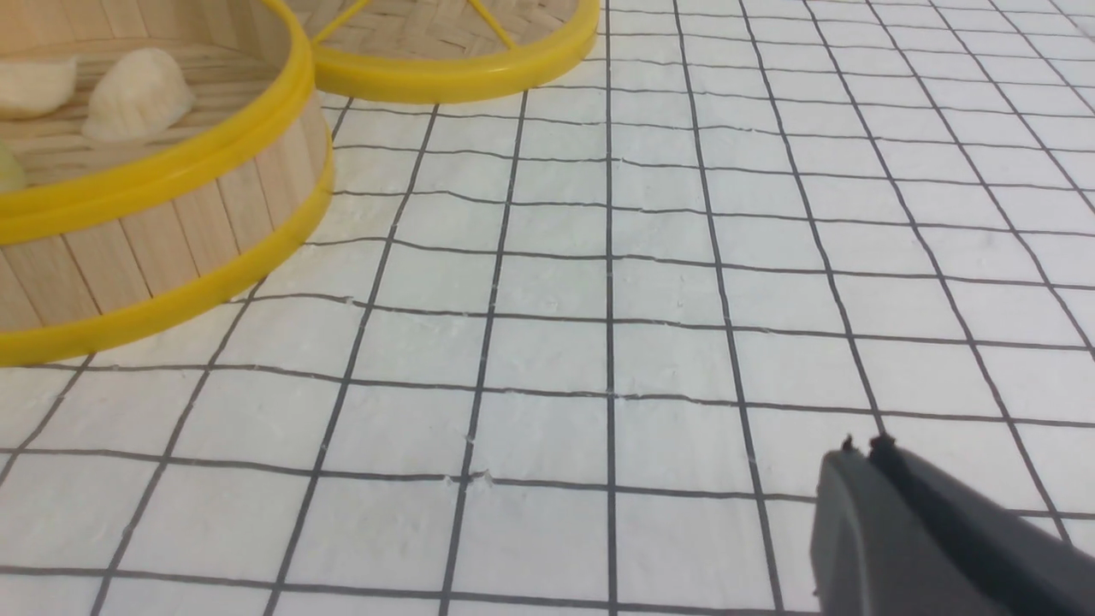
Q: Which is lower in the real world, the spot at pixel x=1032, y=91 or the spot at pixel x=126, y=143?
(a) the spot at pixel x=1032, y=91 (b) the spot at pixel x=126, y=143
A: (a)
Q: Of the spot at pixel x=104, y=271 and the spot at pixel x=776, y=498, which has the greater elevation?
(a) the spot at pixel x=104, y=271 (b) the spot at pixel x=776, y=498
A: (a)
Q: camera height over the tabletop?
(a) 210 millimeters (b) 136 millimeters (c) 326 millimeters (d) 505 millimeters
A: (a)
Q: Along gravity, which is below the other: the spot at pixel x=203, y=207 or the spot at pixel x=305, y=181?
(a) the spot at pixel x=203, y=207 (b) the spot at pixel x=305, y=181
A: (b)
